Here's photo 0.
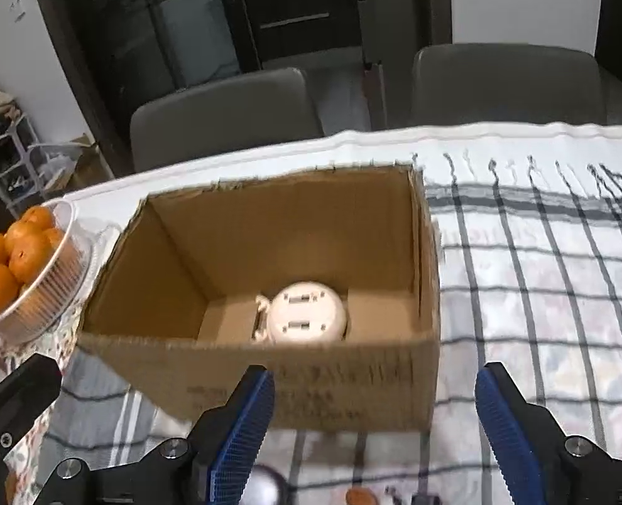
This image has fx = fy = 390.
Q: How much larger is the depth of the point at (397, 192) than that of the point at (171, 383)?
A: Approx. 0.040 m
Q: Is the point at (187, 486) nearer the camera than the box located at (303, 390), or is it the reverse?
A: The point at (187, 486)
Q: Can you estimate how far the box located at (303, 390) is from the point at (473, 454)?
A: Approx. 0.149 m
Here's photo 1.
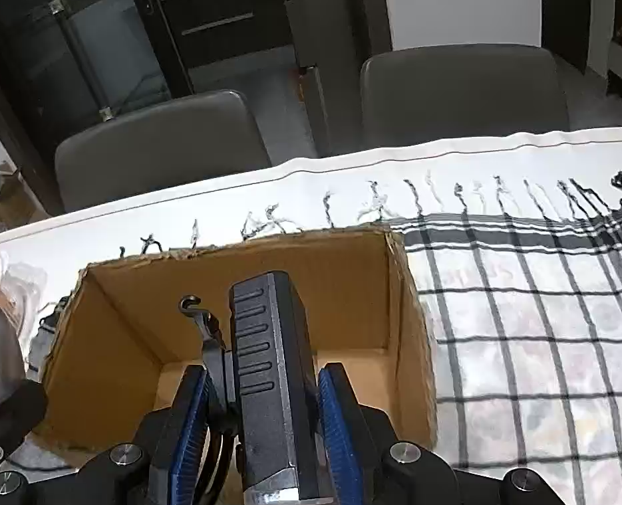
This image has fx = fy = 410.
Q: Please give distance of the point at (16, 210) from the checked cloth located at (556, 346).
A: Approx. 1.836 m
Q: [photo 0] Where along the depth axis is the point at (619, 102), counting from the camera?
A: Approx. 1.837 m
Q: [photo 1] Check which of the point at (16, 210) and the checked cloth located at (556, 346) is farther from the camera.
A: The point at (16, 210)
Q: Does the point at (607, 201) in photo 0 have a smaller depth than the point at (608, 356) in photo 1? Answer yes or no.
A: No
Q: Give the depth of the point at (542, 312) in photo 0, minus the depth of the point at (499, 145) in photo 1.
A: -0.235 m
